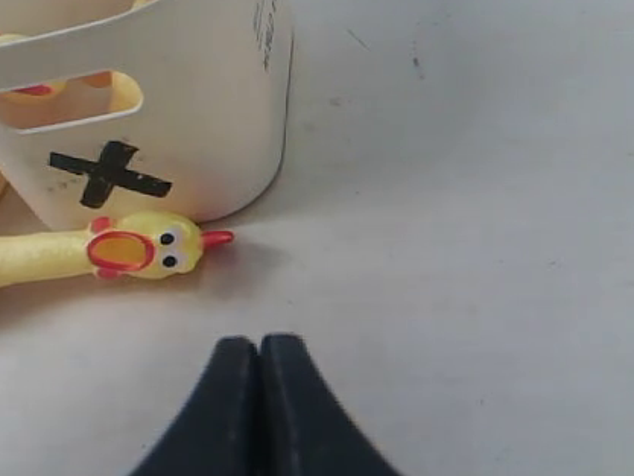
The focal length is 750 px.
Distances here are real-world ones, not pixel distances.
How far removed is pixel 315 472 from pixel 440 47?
1.425 feet

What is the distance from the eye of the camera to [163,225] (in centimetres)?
37.5

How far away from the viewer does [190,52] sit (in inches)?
13.14

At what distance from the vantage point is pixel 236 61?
0.365 meters

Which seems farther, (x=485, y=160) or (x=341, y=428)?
(x=485, y=160)

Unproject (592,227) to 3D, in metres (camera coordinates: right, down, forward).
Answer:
(0.126, -0.005, 0.358)

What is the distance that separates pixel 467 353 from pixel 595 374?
0.161ft

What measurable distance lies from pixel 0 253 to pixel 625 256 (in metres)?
0.306

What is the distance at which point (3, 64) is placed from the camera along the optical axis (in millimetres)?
324

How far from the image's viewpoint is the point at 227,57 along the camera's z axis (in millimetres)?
356

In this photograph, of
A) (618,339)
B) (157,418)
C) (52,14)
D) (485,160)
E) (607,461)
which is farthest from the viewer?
(52,14)

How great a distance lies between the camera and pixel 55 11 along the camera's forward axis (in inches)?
19.78

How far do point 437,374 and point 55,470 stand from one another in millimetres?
174

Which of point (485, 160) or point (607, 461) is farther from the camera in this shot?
point (485, 160)

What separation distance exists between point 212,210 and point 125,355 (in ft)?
0.298

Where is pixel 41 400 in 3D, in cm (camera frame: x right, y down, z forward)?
(-13.4, 7.9, 36.4)

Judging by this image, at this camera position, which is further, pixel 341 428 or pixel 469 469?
pixel 469 469

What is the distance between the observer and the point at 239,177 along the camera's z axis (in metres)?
0.400

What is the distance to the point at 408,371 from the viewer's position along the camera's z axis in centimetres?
32.9

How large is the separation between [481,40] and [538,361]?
23.5 centimetres

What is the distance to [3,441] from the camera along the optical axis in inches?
13.92

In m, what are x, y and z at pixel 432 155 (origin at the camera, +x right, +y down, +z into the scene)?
(0.063, -0.045, 0.415)

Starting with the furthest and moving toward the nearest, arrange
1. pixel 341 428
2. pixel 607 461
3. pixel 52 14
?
pixel 52 14
pixel 607 461
pixel 341 428
